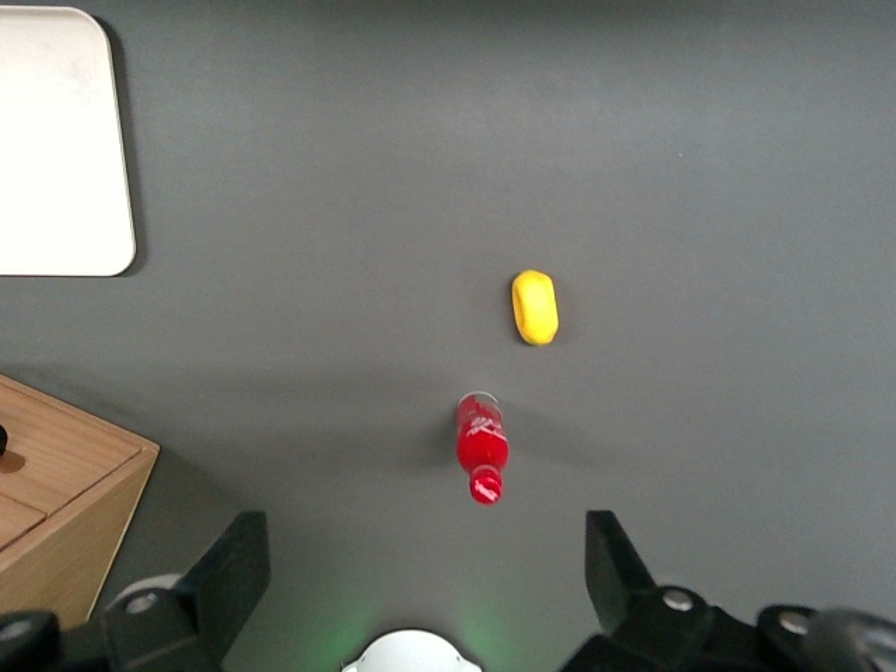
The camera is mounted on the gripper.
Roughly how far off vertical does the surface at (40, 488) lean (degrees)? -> roughly 1°
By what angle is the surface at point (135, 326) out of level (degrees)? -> roughly 0°
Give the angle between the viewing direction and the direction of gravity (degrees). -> roughly 13°
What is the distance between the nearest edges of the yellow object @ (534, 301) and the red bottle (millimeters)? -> roughly 75mm
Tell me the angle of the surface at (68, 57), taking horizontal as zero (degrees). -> roughly 1°
